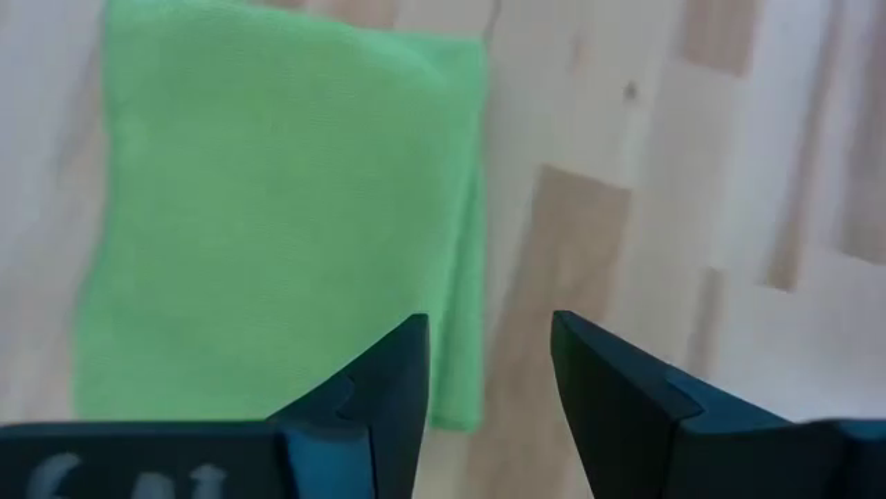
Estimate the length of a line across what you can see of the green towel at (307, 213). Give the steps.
Real size ≈ 16.2 cm
Edges: (107, 208), (484, 219)
Apparent size = √((484 − 107)² + (219 − 208)²) = 377 px
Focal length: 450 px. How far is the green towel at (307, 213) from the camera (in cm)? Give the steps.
Distance = focal length × real size / apparent size = 450 × 16.2 / 377 = 19.3 cm
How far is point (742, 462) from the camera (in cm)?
4.6
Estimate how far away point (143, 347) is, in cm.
18.1
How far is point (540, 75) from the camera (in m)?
0.219
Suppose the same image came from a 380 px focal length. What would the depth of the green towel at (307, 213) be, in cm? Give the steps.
Distance = focal length × real size / apparent size = 380 × 16.2 / 377 = 16.3 cm
